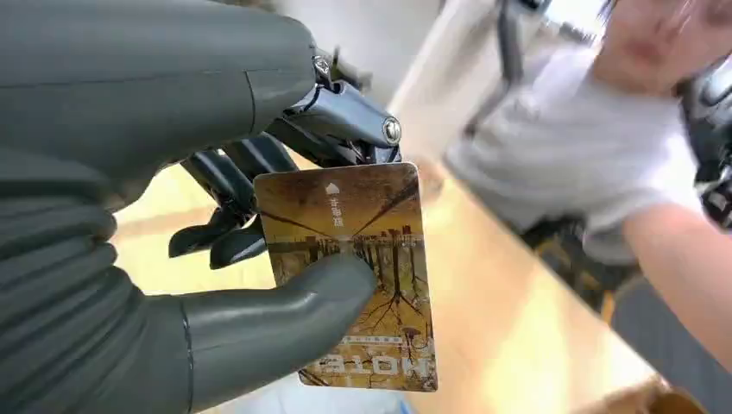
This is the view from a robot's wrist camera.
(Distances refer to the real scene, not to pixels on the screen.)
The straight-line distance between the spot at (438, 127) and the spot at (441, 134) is 23 millimeters.
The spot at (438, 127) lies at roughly 466 millimeters from the camera.
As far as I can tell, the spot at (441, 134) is 486 millimeters from the camera.
